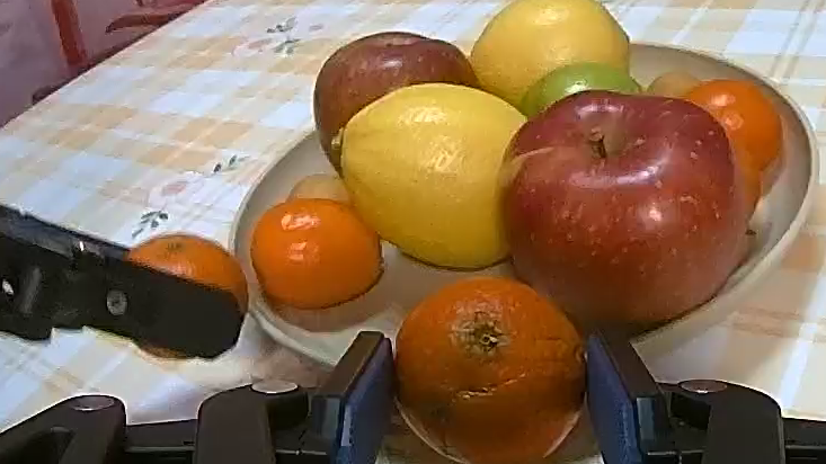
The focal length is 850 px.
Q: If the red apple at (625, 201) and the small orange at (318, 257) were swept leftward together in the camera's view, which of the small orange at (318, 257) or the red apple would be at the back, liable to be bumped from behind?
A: The red apple.
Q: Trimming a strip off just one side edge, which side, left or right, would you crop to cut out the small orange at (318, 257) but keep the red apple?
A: Left.
